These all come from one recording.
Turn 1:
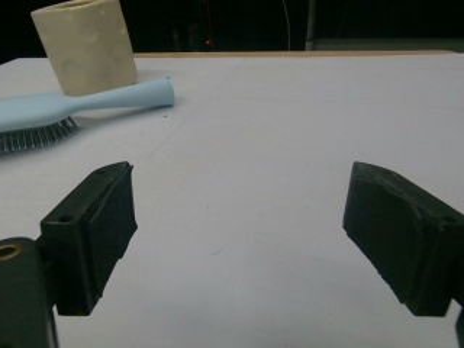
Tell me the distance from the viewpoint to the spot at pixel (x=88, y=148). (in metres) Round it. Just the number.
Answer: 0.29
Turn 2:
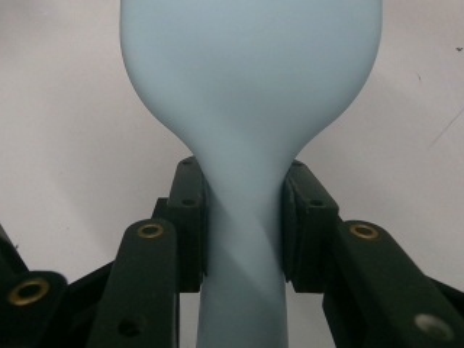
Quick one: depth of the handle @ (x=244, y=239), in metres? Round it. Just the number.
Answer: 0.08
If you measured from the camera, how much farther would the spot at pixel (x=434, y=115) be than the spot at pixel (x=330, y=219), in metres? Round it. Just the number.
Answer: 0.13
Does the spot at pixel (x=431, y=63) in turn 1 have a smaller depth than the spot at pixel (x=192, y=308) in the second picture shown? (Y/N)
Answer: N
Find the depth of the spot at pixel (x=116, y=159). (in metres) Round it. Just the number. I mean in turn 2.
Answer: 0.19
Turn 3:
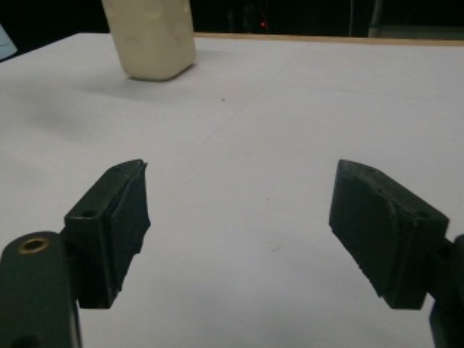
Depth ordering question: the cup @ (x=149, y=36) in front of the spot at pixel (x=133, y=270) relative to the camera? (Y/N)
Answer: N
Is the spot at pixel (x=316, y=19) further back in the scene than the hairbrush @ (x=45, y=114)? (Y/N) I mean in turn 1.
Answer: Y
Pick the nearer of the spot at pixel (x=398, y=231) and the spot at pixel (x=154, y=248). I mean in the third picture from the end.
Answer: spot at pixel (x=398, y=231)
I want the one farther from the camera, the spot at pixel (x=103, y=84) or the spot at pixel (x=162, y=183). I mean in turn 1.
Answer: spot at pixel (x=103, y=84)
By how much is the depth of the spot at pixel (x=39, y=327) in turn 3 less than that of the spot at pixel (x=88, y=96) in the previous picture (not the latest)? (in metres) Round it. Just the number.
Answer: 0.17
